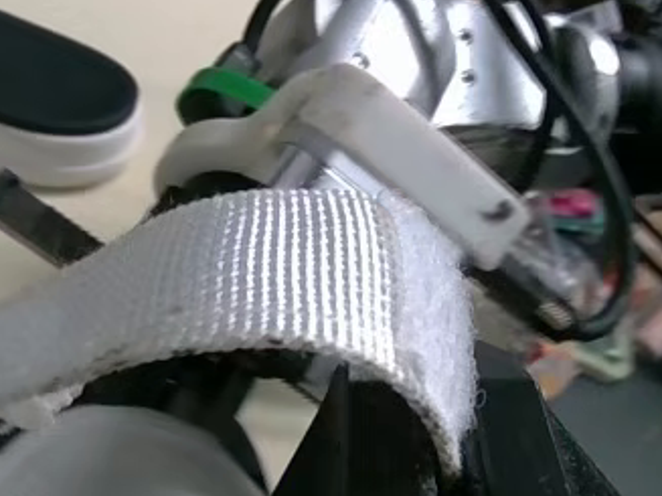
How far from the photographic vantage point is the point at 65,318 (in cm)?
7.5

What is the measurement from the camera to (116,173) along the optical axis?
1.095ft

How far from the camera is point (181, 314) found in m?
0.067

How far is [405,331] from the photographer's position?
6.9cm

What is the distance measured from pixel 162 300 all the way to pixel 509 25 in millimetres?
173

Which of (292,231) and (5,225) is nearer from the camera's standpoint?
(292,231)

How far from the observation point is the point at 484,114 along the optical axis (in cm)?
23.9

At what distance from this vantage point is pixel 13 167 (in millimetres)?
302

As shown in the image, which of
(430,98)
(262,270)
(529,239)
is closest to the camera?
(262,270)

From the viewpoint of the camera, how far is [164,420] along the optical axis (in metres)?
0.169

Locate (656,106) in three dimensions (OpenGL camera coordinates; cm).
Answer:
(11.0, 4.8, -26.9)

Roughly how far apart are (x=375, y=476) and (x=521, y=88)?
20.2cm

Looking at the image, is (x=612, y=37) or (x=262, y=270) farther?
(x=612, y=37)

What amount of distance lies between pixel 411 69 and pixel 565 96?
0.041 metres

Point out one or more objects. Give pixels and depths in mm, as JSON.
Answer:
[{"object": "strap", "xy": [286, 286], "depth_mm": 68}]

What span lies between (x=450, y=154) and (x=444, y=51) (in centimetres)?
9.7

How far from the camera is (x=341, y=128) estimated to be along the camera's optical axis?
0.138 meters

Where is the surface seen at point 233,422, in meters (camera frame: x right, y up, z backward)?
(-0.023, -0.041, -0.184)
